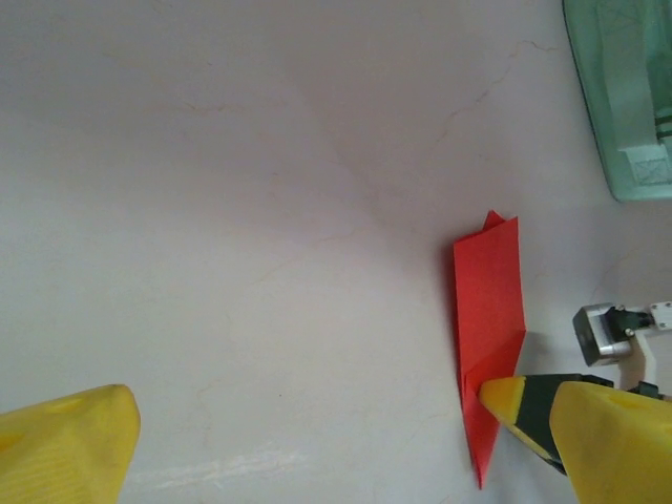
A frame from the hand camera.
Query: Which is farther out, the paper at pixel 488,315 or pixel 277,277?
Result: Comparing the paper at pixel 488,315 with pixel 277,277, the object at greater depth is the paper at pixel 488,315.
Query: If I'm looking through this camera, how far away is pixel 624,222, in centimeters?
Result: Looking through the camera, pixel 624,222 is about 48.3 cm away.
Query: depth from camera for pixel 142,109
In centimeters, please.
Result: Along the camera's viewing axis, pixel 142,109 is 18.6 cm out.
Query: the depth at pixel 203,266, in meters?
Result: The estimated depth of pixel 203,266 from the camera is 0.201 m.
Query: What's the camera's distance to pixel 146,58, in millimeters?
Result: Measured from the camera, pixel 146,58 is 187 mm away.
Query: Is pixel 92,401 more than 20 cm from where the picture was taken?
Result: No.
